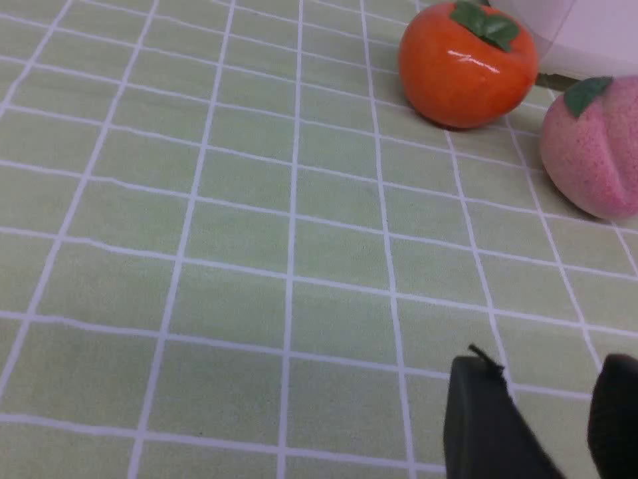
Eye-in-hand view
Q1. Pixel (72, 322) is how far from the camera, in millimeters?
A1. 212mm

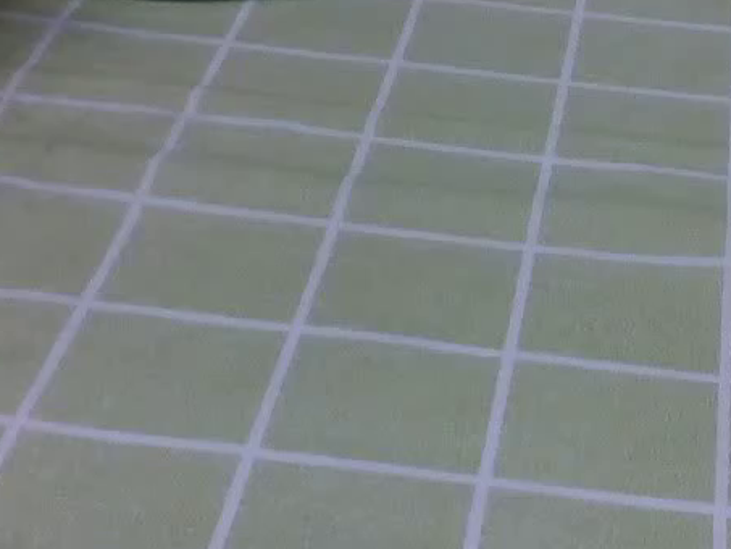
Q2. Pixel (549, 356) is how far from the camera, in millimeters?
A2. 313mm

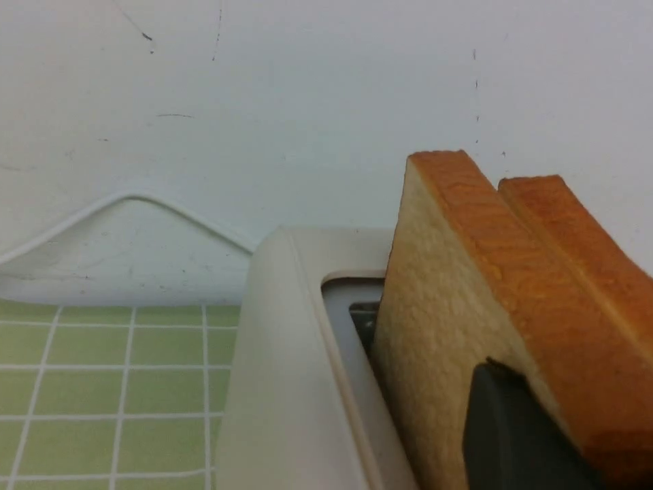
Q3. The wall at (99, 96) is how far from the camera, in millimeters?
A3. 359mm

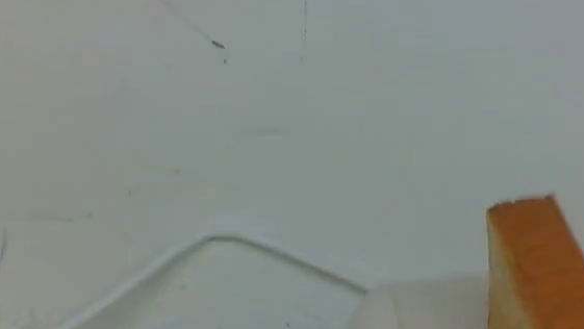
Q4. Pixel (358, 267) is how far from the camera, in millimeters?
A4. 483mm

